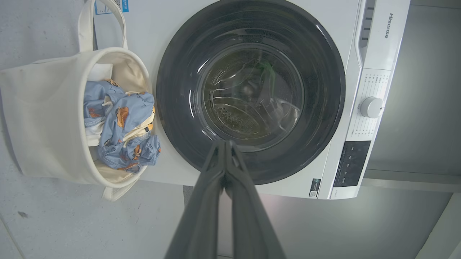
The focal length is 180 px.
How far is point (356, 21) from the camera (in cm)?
41.3
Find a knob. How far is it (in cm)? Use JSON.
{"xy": [372, 109], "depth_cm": 46.9}
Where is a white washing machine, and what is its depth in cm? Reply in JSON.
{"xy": [271, 68], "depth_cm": 48.8}
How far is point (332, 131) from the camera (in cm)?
46.0
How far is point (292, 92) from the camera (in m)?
0.491
